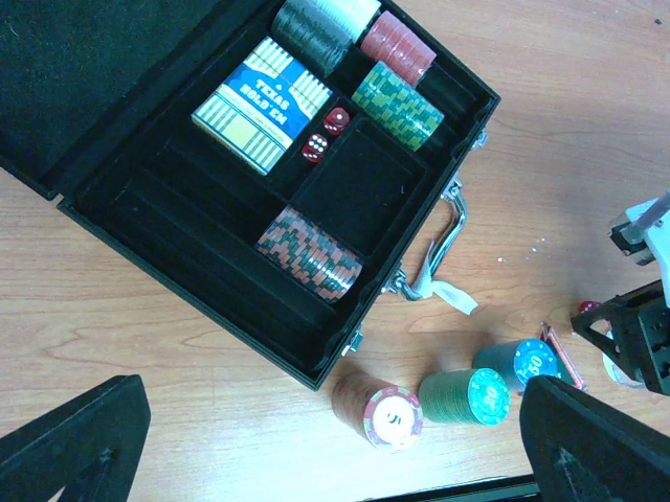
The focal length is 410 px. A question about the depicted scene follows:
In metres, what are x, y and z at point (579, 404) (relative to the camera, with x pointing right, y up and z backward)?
(0.046, -0.028, -0.075)

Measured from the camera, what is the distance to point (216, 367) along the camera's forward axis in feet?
0.956

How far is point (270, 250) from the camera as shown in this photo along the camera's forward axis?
0.278 meters

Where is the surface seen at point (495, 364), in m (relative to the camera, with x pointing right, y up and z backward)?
(0.128, -0.087, -0.318)

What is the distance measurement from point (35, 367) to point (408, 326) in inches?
10.50

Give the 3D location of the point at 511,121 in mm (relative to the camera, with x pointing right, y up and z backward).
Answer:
(179, 131, -404)

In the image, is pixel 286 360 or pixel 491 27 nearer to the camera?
pixel 286 360

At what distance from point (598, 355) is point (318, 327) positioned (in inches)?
11.27

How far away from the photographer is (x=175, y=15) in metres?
0.262

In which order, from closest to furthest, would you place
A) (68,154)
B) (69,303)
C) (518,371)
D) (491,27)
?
(68,154), (69,303), (518,371), (491,27)

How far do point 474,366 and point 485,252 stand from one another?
0.102 metres

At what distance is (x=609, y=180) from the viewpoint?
431 millimetres

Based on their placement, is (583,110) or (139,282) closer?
(139,282)

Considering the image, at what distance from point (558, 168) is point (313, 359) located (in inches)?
12.48

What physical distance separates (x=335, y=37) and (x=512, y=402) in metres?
0.341

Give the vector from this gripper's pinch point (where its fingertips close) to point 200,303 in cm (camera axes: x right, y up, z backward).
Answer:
(-8.5, 0.2, -16.8)

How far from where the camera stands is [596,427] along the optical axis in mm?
69

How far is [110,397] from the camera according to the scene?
8.0cm

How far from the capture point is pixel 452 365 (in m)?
0.345

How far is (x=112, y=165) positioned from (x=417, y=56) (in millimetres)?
247

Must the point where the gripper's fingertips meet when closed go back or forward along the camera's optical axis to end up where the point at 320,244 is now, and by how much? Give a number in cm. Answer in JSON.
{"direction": "forward", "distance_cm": 18.5}

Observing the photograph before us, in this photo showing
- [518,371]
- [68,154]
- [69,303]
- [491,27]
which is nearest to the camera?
[68,154]

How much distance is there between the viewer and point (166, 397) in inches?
10.98

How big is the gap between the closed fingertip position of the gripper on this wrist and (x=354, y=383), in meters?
0.205

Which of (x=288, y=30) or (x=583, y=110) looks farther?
(x=583, y=110)

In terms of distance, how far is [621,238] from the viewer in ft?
1.028

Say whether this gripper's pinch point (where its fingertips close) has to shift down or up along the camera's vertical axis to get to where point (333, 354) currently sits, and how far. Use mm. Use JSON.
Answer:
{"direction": "down", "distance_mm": 36}
